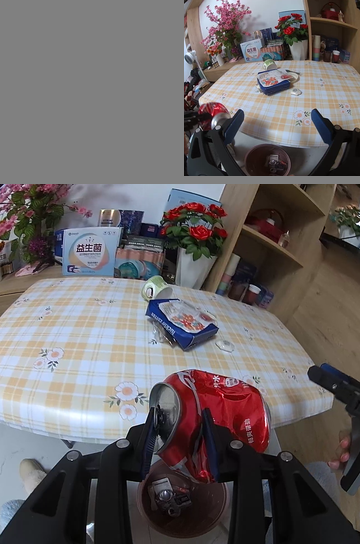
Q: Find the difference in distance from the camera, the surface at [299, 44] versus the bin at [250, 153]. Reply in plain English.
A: Depth difference is 177 mm.
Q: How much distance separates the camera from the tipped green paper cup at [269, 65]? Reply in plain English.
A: About 480 mm from the camera.
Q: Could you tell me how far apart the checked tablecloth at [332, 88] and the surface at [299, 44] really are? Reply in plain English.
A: About 411 mm.
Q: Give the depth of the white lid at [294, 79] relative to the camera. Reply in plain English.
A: Approximately 433 mm.
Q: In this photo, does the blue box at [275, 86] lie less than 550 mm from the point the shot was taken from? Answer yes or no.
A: Yes.
